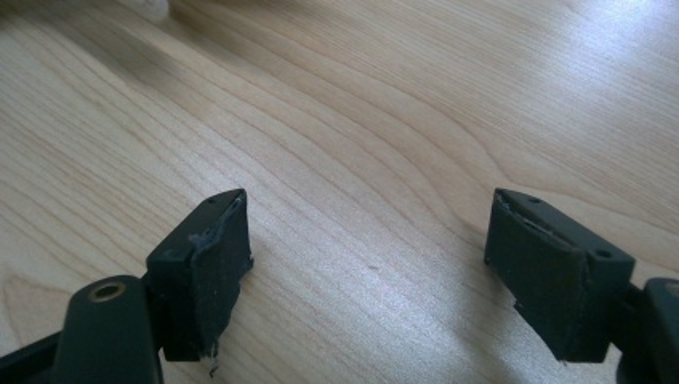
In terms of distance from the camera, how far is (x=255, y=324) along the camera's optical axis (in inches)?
3.82

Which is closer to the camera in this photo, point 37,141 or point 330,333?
point 330,333

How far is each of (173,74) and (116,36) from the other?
0.04 meters

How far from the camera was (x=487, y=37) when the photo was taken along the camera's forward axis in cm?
15.5

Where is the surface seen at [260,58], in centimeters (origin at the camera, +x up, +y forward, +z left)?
(5.7, 14.8, 3.4)

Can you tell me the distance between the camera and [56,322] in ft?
0.32

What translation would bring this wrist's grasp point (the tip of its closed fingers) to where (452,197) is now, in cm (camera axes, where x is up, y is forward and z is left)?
(0.5, 0.4, -2.9)

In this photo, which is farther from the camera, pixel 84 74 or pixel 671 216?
pixel 84 74

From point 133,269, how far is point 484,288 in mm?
105

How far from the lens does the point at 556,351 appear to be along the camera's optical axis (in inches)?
2.65

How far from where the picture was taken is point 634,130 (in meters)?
0.13

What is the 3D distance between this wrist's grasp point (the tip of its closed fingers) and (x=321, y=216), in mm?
15

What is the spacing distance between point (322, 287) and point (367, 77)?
0.286ft

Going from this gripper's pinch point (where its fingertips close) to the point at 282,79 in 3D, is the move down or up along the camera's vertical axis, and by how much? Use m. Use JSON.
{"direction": "up", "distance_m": 0.053}

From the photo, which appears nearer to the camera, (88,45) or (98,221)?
(98,221)

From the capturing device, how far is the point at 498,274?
0.325 ft

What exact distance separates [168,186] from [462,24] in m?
0.14

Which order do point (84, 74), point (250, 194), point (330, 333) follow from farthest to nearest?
1. point (84, 74)
2. point (250, 194)
3. point (330, 333)

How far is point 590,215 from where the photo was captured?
11.4 cm

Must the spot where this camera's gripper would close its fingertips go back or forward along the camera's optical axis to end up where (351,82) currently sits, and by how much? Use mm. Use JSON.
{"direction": "forward", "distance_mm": 29}

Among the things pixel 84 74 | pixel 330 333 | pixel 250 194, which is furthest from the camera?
pixel 84 74

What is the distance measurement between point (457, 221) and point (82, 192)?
0.411 ft

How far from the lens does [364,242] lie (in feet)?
0.36

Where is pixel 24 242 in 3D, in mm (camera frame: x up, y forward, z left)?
(-16, 108, 98)

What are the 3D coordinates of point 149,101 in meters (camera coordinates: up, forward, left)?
(0.036, 0.137, 0.075)

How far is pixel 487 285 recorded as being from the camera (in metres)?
0.10

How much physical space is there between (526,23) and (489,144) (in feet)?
0.25
